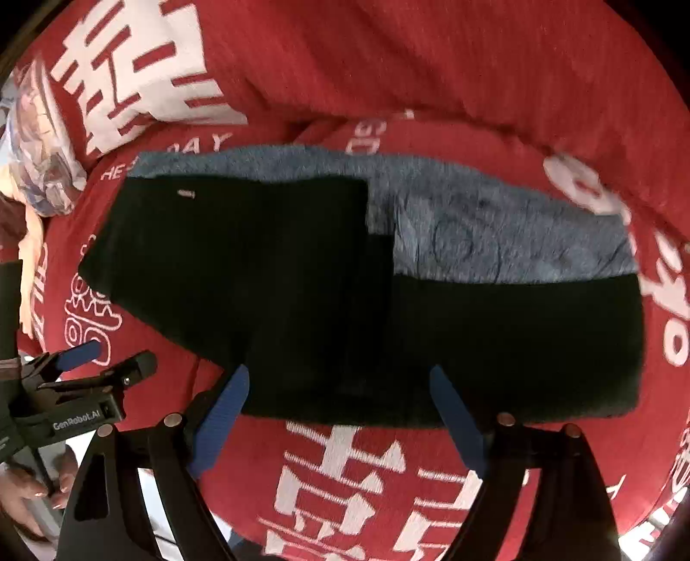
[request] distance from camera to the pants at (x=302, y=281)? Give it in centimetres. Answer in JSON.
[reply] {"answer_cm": 18.4}
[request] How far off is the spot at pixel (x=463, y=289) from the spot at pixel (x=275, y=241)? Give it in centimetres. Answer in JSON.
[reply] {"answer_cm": 14.3}
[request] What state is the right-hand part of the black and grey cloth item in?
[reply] Folded over
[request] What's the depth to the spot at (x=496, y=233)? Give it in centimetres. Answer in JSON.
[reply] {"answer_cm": 15.0}
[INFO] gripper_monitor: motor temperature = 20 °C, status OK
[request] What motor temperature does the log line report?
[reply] The log line reports a motor temperature of 20 °C.
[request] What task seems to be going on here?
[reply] Someone seems to be folding a piece of clothing with hand-held grippers.
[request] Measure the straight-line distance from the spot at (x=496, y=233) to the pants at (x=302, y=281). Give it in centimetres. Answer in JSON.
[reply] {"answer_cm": 13.7}
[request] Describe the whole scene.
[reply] A black garment with a grey band along its top lies partly folded on red fabric printed with large white characters. Black gripper jaws with blue tips reach in from the bottom, and another gripper marked GenRobot.AI is at the left with a hand near it. A crinkled, shiny plastic-looking item sits at the upper left.
